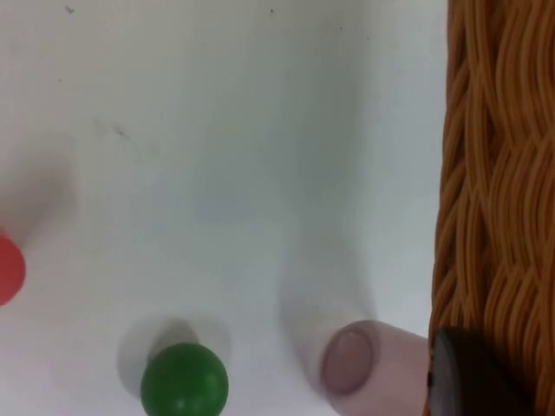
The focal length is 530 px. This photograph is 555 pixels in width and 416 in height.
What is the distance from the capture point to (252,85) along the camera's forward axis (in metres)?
0.31

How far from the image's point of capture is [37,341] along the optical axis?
0.26 m

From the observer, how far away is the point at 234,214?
306 millimetres

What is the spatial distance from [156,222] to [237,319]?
3.00 inches

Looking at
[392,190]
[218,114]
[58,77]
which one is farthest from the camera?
[392,190]

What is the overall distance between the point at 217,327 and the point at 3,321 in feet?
0.36

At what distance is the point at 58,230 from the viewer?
0.26 meters

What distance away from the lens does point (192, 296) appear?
0.30m

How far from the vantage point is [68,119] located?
0.841 feet

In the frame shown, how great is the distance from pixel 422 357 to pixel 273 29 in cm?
20.9

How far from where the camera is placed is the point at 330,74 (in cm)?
33.4

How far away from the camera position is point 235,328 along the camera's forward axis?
31.2 centimetres

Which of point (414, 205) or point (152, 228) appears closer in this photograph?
point (152, 228)

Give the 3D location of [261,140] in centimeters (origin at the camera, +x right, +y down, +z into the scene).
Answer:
(-1.1, -4.5, 31.2)

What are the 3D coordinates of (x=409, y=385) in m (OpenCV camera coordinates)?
(0.073, 0.095, 0.304)

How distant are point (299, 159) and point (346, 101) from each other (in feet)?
0.17

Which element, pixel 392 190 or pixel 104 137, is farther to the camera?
pixel 392 190
